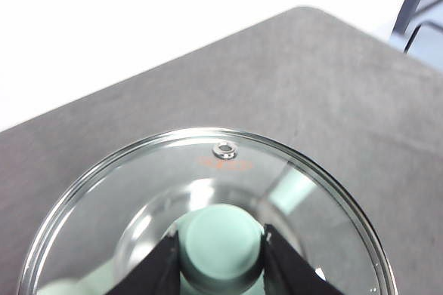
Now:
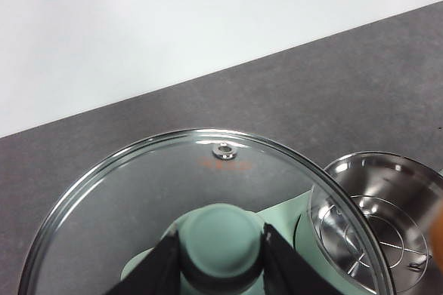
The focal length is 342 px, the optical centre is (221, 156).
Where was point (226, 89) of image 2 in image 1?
[68, 127]
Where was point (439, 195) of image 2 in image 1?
hidden
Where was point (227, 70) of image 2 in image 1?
[70, 105]
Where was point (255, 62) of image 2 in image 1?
[103, 93]
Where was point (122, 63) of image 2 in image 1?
out of view
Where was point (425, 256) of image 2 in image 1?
hidden
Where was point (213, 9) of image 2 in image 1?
[25, 41]
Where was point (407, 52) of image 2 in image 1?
[260, 62]
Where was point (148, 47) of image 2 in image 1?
out of view
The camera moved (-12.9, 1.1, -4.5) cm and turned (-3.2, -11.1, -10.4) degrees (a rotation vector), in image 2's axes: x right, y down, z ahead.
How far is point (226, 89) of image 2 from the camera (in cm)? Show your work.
Match in image 1: (68, 127)
Lens distortion: small
With the camera's turn undone = (68, 127) rotated by (3.2, 11.1, 10.4) degrees = (150, 90)
Disparity in x = 150 - 226 = -76 px
Pixels from centre = 150 - 221 = -71 px
Depth = (focal length × move right - pixels from centre × move ahead) / disparity = (342 × (-12.9) - (-71) × (-4.5)) / (-76) = (-4411.8 - 319.5) / (-76) = -4731.3 / (-76) = 62.3 cm
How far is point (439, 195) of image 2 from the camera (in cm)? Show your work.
Match in image 1: hidden, so can't triangulate
Estimated depth ≈ 35.2 cm
